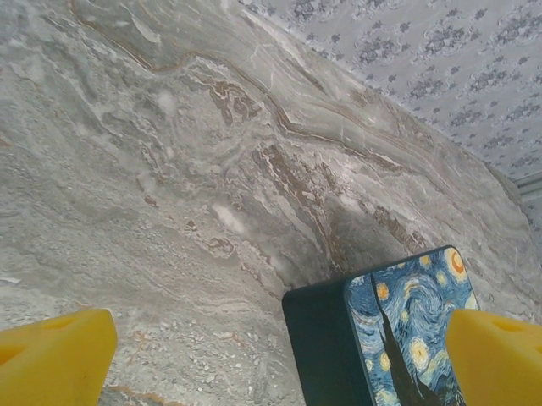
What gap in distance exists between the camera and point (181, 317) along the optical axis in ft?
0.75

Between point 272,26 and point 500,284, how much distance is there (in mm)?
509

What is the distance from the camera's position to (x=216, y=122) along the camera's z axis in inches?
11.84

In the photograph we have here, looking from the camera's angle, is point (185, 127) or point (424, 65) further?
point (424, 65)

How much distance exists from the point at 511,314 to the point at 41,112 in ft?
2.10

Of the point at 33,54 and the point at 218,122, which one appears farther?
the point at 218,122

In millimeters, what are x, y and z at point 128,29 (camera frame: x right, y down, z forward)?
(-125, -148, 279)

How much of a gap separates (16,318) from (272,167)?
0.22m

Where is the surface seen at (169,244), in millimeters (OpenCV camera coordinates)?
(-76, 30, 241)

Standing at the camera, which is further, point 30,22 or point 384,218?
point 384,218

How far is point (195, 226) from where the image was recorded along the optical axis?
0.26 meters

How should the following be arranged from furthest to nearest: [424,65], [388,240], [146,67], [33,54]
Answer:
[424,65], [388,240], [146,67], [33,54]

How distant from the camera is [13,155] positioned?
0.20 metres

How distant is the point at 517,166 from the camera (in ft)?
2.29

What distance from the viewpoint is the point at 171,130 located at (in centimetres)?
27.2

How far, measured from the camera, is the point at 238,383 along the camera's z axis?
237mm

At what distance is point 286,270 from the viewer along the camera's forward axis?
0.29m

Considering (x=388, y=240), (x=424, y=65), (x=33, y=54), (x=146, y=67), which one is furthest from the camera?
(x=424, y=65)

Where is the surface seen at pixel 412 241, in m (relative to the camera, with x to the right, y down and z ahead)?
(0.172, 0.048, 0.417)

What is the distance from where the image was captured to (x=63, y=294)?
0.20 metres

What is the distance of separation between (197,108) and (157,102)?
35 mm

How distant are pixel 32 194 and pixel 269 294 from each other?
18.1 centimetres

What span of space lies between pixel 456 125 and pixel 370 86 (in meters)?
0.21
